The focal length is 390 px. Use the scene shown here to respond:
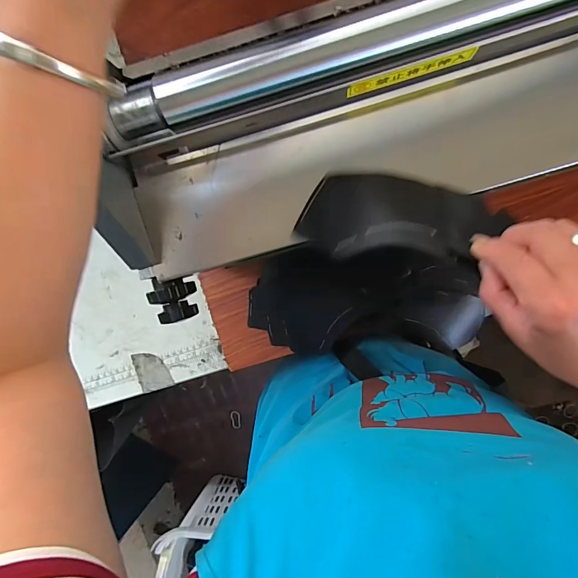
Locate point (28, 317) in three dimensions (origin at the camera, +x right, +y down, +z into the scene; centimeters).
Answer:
(-13.0, 1.6, 21.1)

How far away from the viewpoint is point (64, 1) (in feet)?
0.59

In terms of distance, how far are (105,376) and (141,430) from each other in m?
0.87

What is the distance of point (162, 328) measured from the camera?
0.58 meters

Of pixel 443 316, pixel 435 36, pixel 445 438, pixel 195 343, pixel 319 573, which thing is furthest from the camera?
pixel 195 343

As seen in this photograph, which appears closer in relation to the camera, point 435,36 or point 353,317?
point 435,36

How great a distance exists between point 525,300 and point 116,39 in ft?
1.91

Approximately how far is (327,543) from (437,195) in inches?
10.42

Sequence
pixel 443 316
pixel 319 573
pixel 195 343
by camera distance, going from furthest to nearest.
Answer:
pixel 195 343 → pixel 443 316 → pixel 319 573

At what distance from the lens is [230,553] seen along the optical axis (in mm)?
178

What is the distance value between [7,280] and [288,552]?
181mm

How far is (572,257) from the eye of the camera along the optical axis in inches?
9.10

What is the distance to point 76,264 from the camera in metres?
0.24

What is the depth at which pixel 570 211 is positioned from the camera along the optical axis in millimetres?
495

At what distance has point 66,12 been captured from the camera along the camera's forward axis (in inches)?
7.21

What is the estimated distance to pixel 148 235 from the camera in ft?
1.20

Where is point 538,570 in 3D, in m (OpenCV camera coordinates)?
(0.103, 0.117, 0.148)

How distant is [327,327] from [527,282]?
28.5 cm

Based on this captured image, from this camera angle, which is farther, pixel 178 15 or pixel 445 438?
pixel 178 15

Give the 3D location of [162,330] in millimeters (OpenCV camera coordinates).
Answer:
(-179, 62, 581)

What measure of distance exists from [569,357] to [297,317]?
1.061 ft

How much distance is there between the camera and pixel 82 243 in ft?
0.78
